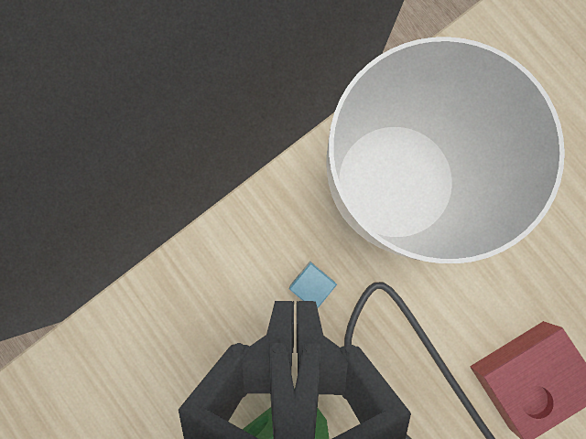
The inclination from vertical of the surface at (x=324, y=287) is 90°.
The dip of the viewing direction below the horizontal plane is 85°.
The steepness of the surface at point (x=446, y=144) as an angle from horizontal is 72°.
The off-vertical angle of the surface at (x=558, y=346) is 90°.
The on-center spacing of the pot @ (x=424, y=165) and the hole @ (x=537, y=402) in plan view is 17.0 centimetres.
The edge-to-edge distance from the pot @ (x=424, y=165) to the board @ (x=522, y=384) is 9.0 centimetres.
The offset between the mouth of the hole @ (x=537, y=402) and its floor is 0.5 centimetres.
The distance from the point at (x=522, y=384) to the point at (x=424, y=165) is 15.8 centimetres.
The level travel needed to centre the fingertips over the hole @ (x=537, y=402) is 16.9 centimetres.
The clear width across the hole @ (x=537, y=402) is 2.1 centimetres.
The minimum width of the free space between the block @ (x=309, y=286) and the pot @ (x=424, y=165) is 3.5 centimetres.
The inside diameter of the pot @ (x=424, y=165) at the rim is 10.5 centimetres.
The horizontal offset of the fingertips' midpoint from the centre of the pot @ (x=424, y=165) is 10.7 centimetres.
